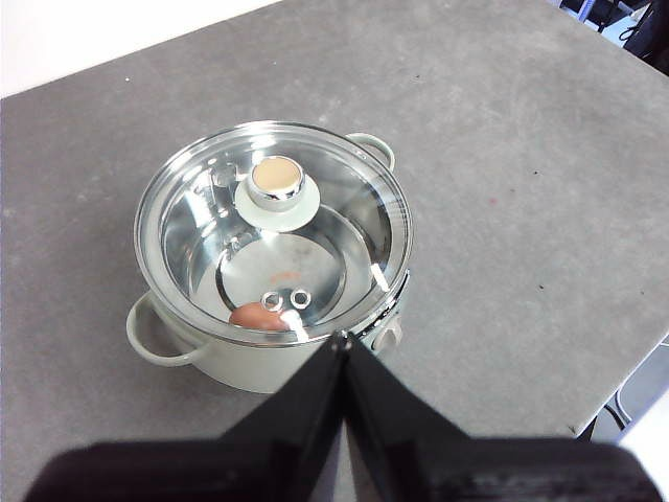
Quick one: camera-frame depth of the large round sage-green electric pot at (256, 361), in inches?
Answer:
14.9 inches
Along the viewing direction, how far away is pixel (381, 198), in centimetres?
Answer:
46.1 centimetres
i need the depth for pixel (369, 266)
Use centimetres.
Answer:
50.6 centimetres
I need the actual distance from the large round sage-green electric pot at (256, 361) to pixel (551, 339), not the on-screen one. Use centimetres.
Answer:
33.7 centimetres
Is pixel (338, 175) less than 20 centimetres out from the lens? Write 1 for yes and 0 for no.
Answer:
0
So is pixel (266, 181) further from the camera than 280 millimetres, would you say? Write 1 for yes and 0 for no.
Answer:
1
